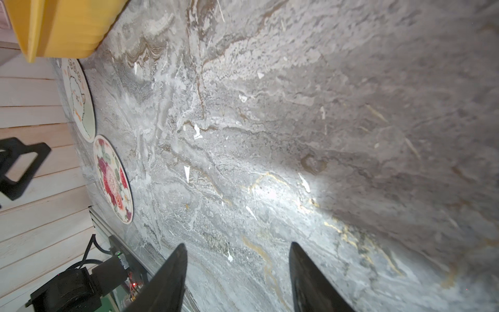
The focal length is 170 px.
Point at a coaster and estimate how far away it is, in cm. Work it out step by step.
Position in the image: (113, 181)
Edges: (96, 136), (128, 223)
Span in the image = sqrt((128 - 96)^2 + (223 - 136)^2) = 93 px
Physical span ≈ 18.1 cm
Depth = focal length * physical span / span in the image = 170 * 18.1 / 93 = 33.1 cm
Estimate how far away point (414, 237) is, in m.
0.086
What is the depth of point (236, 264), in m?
0.178
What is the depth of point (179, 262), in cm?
8.2
